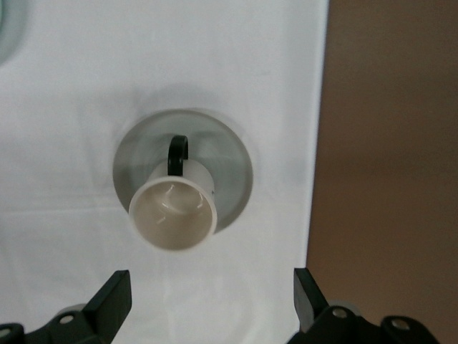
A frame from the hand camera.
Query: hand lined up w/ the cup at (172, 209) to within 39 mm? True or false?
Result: False
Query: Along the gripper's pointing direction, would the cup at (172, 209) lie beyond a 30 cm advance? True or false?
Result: False
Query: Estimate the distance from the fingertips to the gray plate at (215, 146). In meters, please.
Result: 0.215 m
